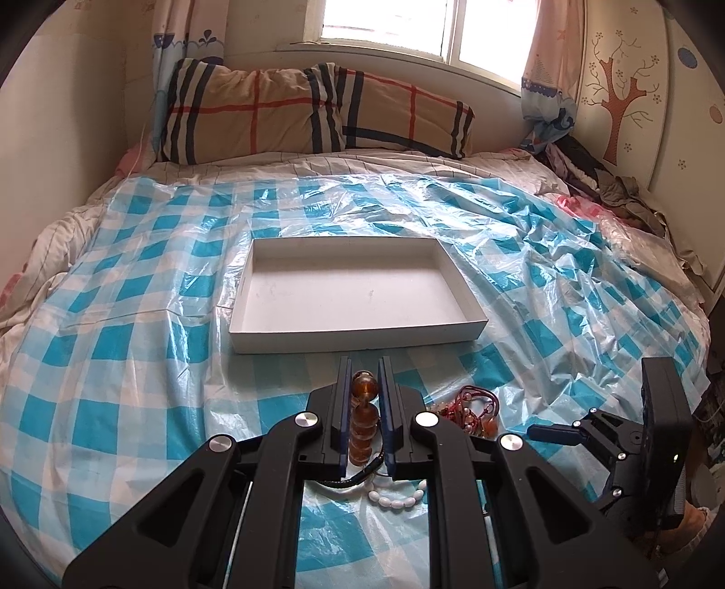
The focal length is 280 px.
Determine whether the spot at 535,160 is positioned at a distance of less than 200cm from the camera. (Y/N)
Y.
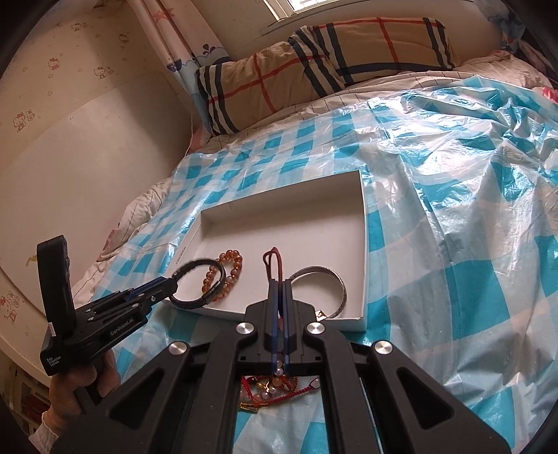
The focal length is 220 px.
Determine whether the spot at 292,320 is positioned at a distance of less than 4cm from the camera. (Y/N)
N.
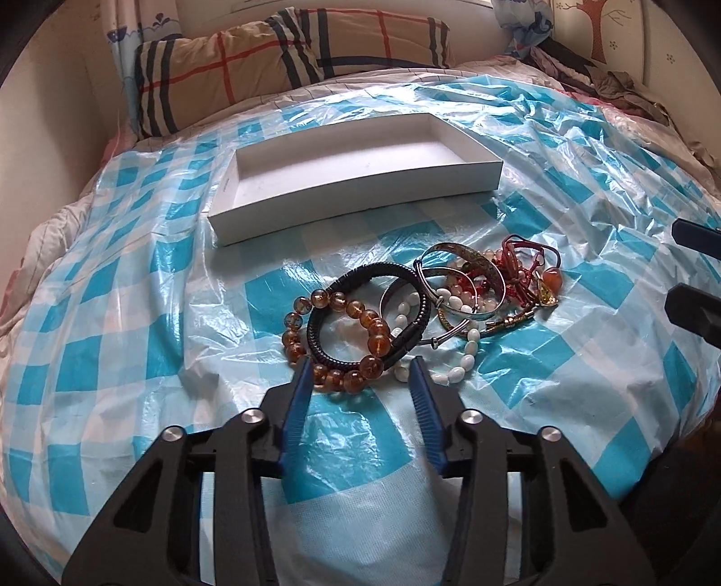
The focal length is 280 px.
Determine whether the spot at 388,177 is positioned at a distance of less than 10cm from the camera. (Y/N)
N.
